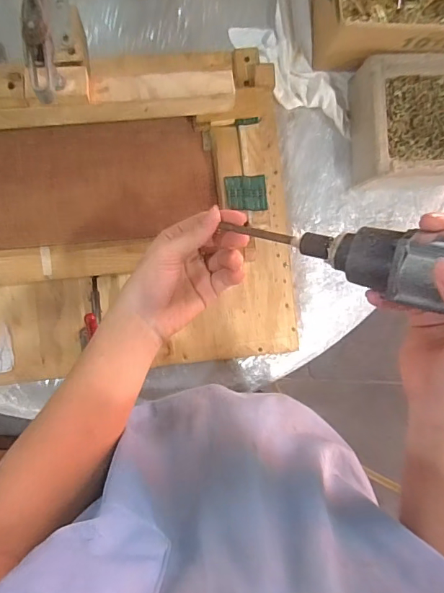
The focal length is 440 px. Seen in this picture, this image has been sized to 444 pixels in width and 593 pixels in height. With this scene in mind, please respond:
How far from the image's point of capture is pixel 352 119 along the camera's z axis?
0.659 m

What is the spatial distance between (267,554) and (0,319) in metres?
0.504

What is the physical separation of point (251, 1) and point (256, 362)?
54.1 centimetres

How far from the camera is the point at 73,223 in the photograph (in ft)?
1.823

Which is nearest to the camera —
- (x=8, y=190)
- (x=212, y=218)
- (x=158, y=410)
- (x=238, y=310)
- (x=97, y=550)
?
(x=97, y=550)

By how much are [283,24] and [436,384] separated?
1.902 feet

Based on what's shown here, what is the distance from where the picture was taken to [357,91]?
63.7 cm

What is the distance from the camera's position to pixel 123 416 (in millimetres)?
389

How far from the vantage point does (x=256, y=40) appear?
25.84 inches

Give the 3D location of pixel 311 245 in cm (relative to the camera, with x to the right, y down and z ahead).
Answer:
(6.7, -3.9, 34.1)

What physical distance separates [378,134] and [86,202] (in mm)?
402

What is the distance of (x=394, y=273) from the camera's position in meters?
0.295

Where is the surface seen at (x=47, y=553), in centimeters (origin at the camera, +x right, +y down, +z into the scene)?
(-8.6, 12.6, 20.8)

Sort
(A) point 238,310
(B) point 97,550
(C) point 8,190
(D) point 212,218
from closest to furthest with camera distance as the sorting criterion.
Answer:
(B) point 97,550 < (D) point 212,218 < (C) point 8,190 < (A) point 238,310

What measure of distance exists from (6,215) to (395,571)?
1.789 ft

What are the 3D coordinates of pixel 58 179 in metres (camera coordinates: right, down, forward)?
(-0.211, -0.150, 0.548)

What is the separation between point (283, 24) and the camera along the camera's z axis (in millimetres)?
655

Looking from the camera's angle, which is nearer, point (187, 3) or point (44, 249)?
point (44, 249)

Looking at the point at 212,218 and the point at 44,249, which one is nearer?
the point at 212,218

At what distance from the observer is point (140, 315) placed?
402mm

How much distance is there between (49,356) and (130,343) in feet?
0.872

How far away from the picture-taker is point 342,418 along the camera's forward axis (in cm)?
144.6

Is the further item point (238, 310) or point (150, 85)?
point (238, 310)
